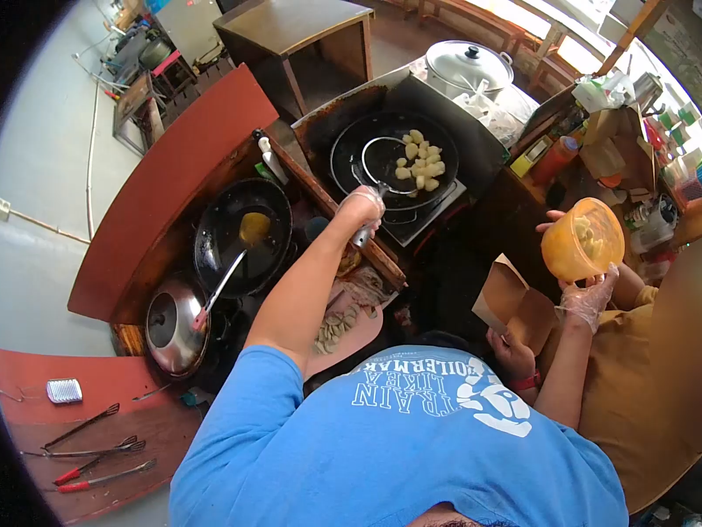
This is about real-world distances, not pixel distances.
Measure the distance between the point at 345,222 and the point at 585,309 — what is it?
0.435 m

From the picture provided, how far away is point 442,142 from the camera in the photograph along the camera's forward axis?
2.253 ft

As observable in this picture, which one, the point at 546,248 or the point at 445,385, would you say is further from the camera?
the point at 546,248

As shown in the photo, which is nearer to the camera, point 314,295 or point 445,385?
point 445,385

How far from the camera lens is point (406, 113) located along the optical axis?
0.703 meters

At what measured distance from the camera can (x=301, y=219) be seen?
741 mm

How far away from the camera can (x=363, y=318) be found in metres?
0.770

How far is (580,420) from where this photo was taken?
27.0 cm

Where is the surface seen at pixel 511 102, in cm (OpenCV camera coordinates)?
(65.7, -70.9, 85.9)

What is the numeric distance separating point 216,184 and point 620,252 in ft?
3.234

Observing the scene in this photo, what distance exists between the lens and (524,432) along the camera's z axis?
0.198 metres

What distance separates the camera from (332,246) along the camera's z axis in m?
0.436

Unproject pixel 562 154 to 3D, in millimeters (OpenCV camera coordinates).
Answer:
(564, -311, 527)

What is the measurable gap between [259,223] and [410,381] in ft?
1.864

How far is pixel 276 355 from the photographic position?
33.2cm

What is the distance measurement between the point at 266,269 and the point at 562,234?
0.715 meters

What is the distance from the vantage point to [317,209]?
2.541ft

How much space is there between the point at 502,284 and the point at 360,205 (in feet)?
0.929

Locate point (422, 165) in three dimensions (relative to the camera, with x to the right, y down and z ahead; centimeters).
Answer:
(19.6, -28.1, 71.6)

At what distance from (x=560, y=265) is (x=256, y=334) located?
1.793ft
